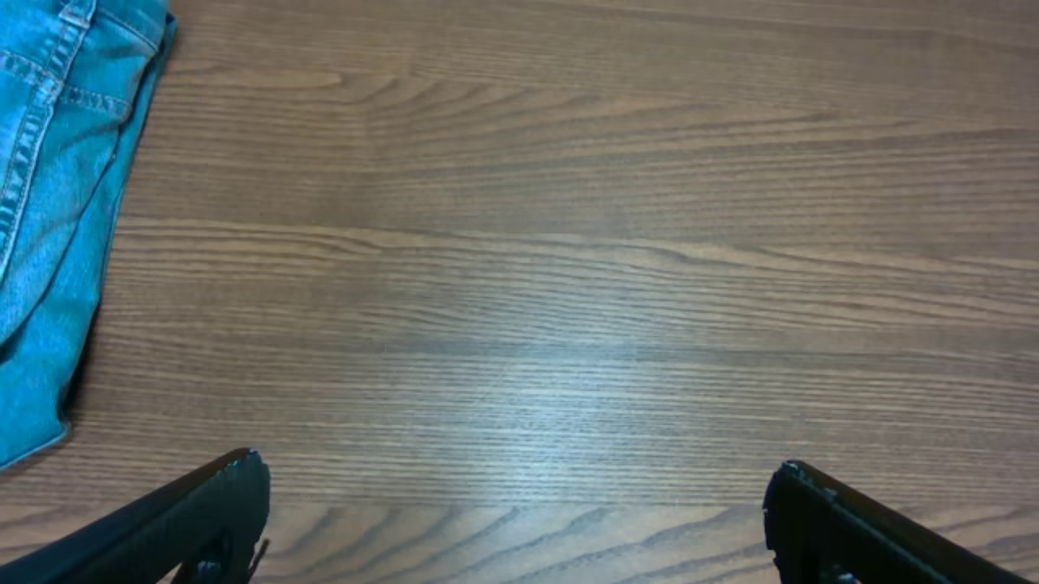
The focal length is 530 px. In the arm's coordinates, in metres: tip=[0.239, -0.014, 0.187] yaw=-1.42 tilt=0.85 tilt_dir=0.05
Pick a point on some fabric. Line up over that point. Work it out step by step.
Fabric: at (85, 47)
Spot straight below the gripper: (473, 499)
Error right in the image ≈ -0.230 m
Error up in the image ≈ 0.235 m
Image right, in the arm's axes = (cos(yaw), sin(yaw)) = (cos(-1.42), sin(-1.42)) = (0.150, -0.989)
Image up, in the arm's axes = (-sin(yaw), cos(yaw)) = (0.989, 0.150)
Move = error right × image right + error up × image up = -0.230 × (0.150, -0.989) + 0.235 × (0.989, 0.150) = (0.198, 0.263) m
Target = tip + move = (0.239, -0.014) + (0.198, 0.263) = (0.437, 0.249) m
Length of the move = √(0.198² + 0.263²) = 0.329 m
Lined up before moving (within 0.02 m)? 0.329 ≥ 0.02, so no
